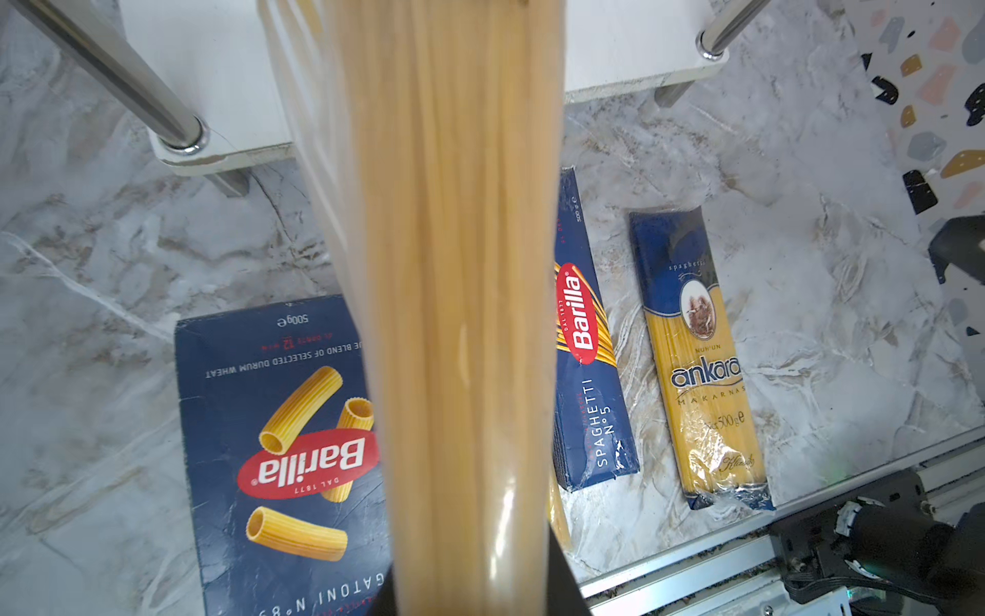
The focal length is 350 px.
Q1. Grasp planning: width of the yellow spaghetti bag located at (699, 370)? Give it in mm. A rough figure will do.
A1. 81 mm

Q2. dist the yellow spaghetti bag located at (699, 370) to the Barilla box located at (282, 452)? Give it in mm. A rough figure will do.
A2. 351 mm

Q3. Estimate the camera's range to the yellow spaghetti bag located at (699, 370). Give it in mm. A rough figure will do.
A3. 330 mm

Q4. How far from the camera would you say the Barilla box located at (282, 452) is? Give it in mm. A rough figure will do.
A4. 216 mm

